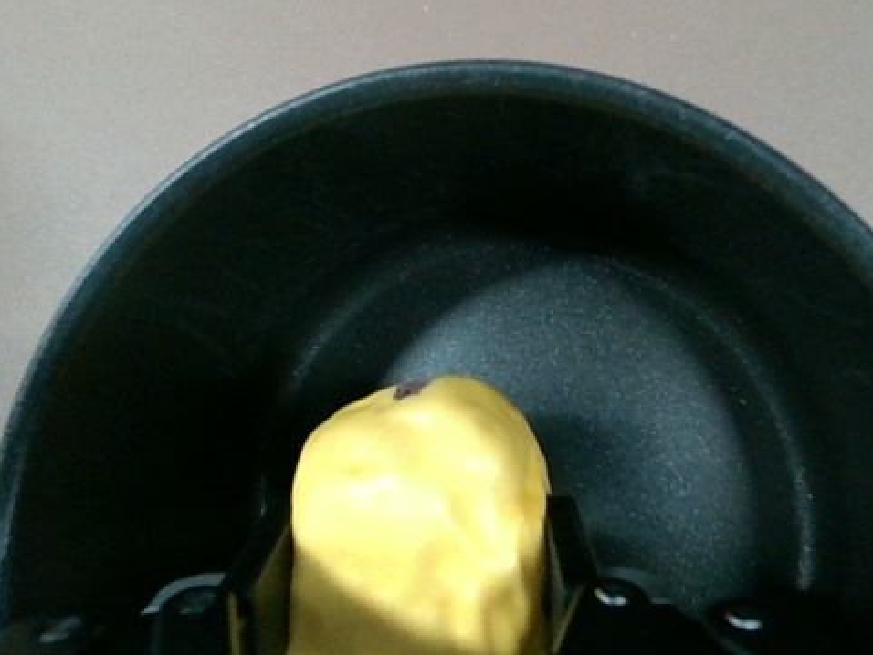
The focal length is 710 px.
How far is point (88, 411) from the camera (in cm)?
14.3
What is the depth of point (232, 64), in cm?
24.2
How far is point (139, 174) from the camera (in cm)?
24.2
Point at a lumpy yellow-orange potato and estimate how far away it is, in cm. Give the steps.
Location: (415, 550)
Edges: (293, 544), (546, 544)
Size in pixels = 546 - 293 = 253 px
Actual size ≈ 5.0 cm
Depth = focal length · actual size / size in pixels = 710 · 5.0 / 253 = 14.0 cm
